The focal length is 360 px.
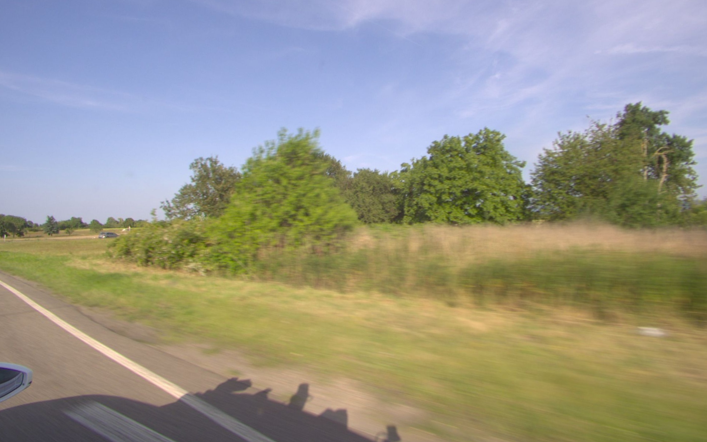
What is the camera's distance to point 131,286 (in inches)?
355

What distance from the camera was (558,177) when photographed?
103 feet

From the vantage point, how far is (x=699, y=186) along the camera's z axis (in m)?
40.5

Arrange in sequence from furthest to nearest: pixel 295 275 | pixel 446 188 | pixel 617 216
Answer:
pixel 446 188 > pixel 617 216 > pixel 295 275

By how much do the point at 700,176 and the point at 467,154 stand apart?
28.8m

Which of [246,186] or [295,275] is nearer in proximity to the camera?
[295,275]

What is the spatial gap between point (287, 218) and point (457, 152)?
31673 millimetres

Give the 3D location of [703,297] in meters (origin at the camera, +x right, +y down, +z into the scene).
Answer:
(5.04, 1.05, 5.20)

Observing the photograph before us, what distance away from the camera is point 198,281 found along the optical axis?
10.7 metres

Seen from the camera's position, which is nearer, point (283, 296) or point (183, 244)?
point (283, 296)

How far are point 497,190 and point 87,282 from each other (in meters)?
32.9

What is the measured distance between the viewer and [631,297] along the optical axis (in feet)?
18.3

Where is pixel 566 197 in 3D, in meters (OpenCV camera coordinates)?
(18.46, -1.96, 31.45)

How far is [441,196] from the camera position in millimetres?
38048

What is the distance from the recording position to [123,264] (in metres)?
15.6

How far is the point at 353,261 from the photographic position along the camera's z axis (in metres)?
9.13

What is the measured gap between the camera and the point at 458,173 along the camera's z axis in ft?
116

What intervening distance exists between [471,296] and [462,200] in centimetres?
3039

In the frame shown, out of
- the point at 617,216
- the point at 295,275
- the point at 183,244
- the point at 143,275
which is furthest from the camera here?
the point at 617,216

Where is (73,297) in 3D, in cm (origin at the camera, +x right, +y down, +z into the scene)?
(-646, 169, 836)

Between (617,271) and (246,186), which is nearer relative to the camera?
(617,271)

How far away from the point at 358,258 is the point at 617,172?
2989 cm

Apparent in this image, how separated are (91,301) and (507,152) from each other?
38.0 metres
